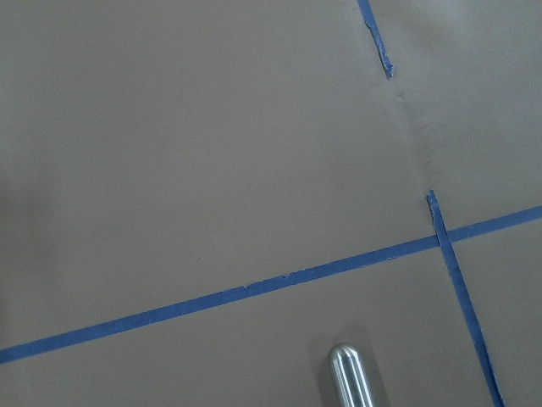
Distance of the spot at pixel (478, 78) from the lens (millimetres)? Approx. 356 millimetres
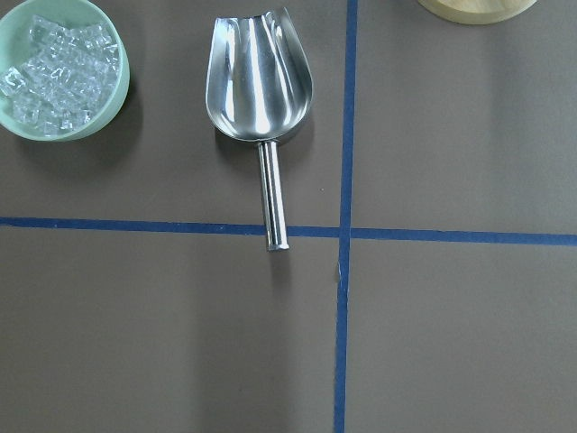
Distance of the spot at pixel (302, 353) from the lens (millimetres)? Approx. 389 millimetres
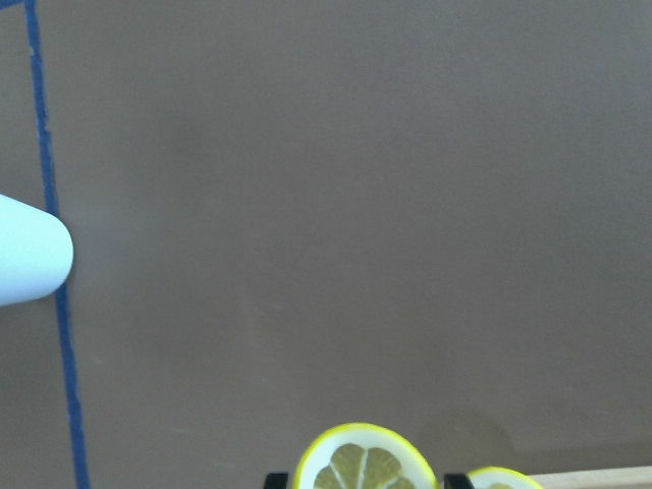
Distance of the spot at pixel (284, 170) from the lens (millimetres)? Approx. 293 millimetres
